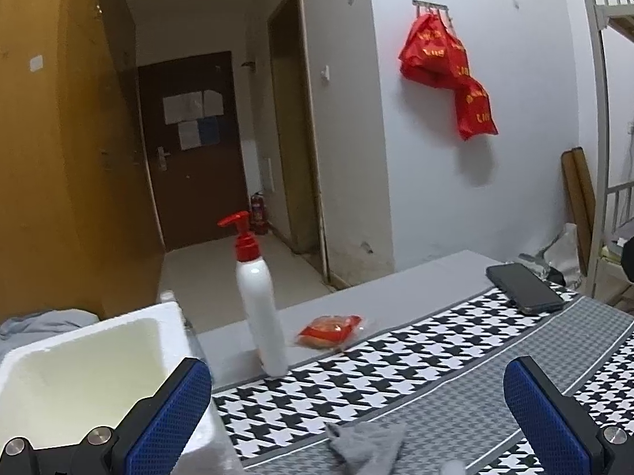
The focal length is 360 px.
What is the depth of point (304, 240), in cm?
304.9
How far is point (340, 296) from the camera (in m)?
0.603
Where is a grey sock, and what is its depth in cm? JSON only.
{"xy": [359, 459], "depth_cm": 25.4}
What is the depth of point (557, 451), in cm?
6.9
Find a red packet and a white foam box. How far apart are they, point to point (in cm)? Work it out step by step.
Red packet: at (330, 330), depth ≈ 46.5 cm
White foam box: at (83, 402), depth ≈ 22.1 cm
Offset in the image plane ≈ 20.4 cm
Depth offset = 46.5 - 22.1 = 24.4 cm
Total distance = sqrt(offset in the image plane^2 + depth offset^2) = sqrt(20.4^2 + 24.4^2) = 31.8 cm
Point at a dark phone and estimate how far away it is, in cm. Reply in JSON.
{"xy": [523, 288], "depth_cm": 53.3}
